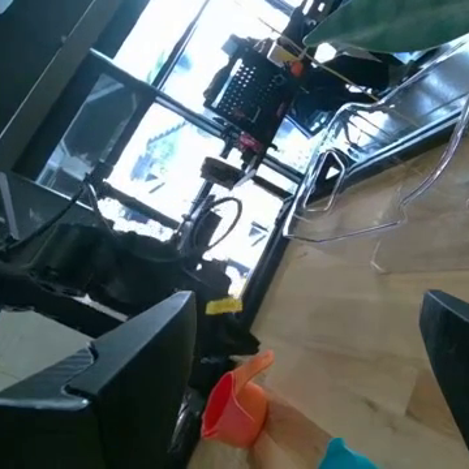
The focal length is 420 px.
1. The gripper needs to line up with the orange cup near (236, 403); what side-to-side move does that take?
Left: 5.5 cm.
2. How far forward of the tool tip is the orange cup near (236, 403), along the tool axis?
31.3 cm.
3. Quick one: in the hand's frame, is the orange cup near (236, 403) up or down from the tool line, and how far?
Down: 31.5 cm.
